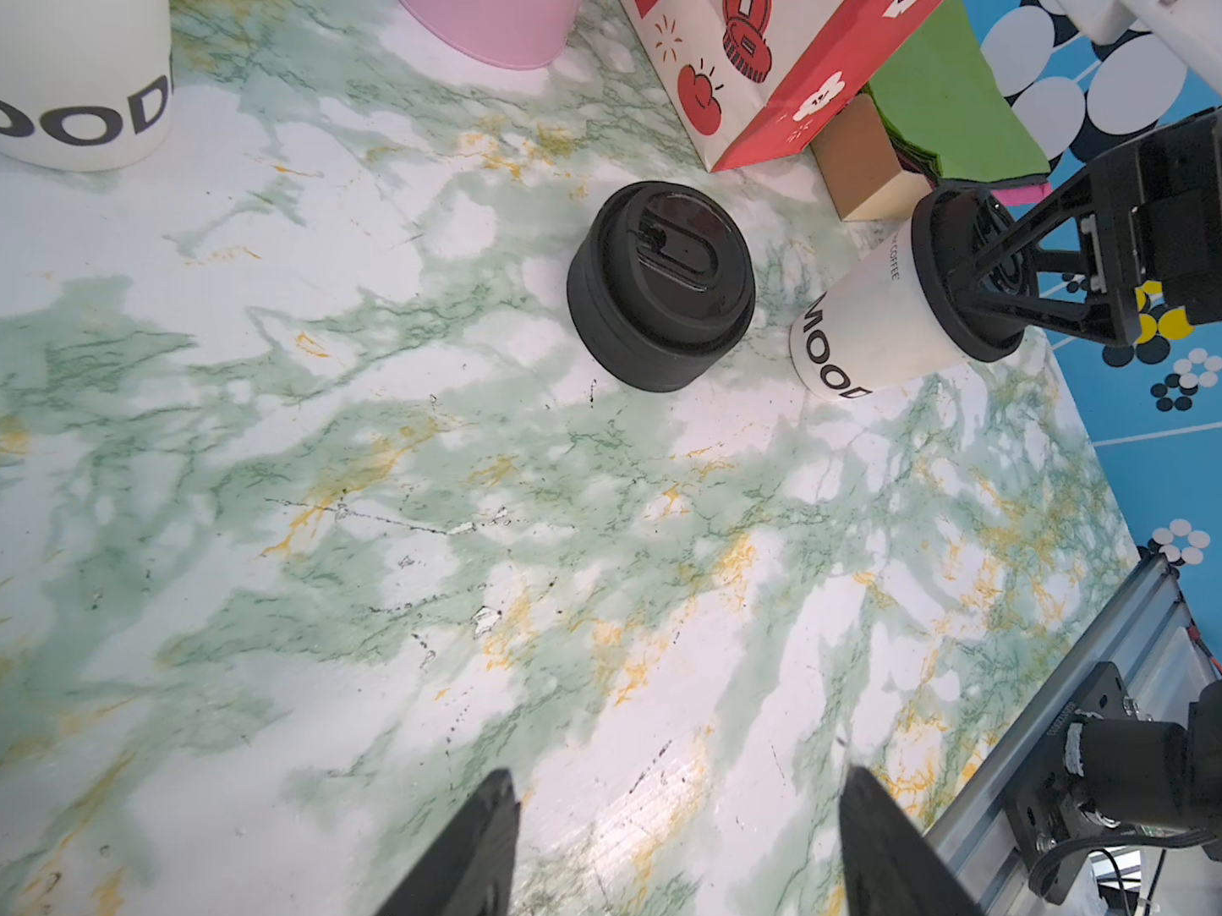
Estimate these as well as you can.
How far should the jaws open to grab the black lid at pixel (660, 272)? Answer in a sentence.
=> In reality, the black lid at pixel (660, 272) is 91 mm wide.
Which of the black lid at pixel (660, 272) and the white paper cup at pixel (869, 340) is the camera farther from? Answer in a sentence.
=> When the black lid at pixel (660, 272) and the white paper cup at pixel (869, 340) are compared by camera distance, the farther is the white paper cup.
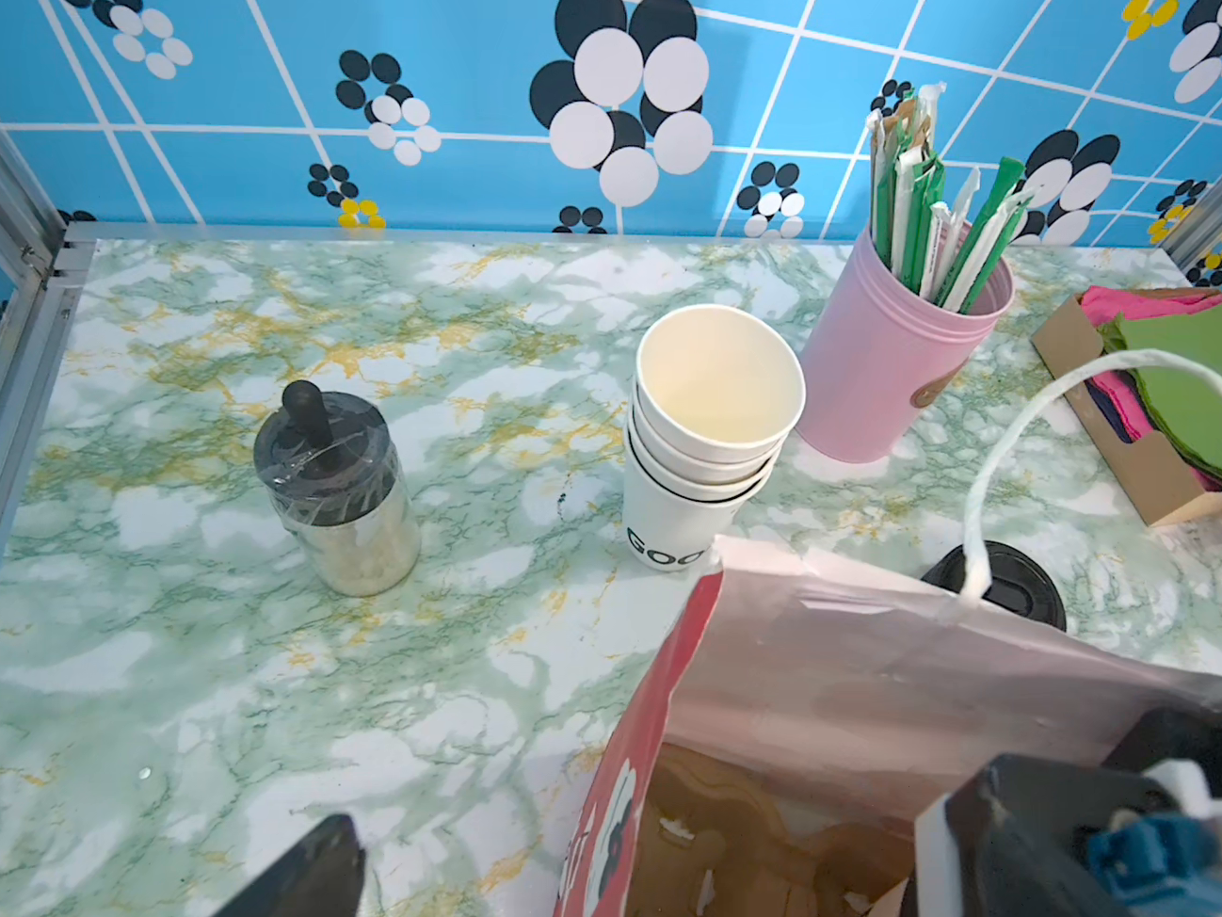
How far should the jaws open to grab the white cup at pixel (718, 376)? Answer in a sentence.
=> In reality, the white cup at pixel (718, 376) is 88 mm wide.
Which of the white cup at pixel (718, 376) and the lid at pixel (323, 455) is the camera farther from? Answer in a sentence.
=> When the white cup at pixel (718, 376) and the lid at pixel (323, 455) are compared by camera distance, the farther is the white cup.
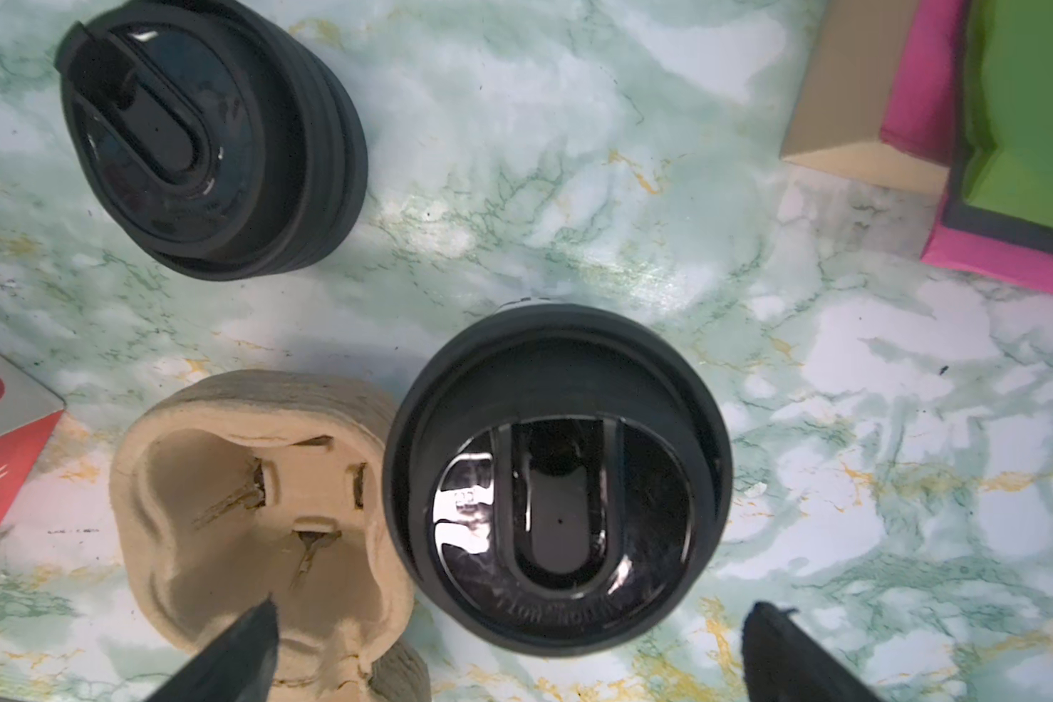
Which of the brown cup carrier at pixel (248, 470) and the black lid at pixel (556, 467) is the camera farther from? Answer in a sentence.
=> When the brown cup carrier at pixel (248, 470) and the black lid at pixel (556, 467) are compared by camera distance, the farther is the brown cup carrier.
